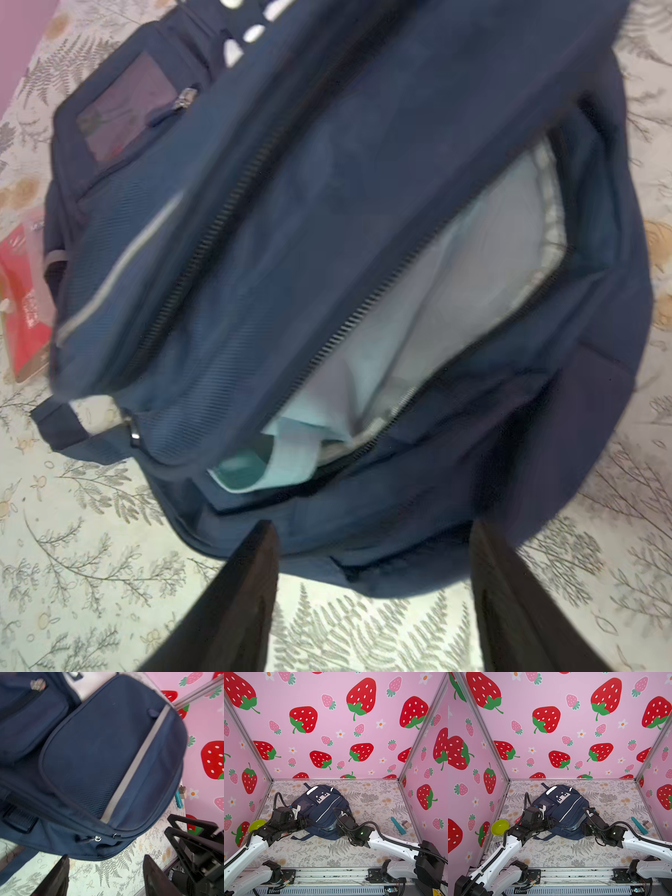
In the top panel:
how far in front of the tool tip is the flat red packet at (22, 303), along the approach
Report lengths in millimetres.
approx. 257 mm
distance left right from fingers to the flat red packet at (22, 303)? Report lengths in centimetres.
32 cm left
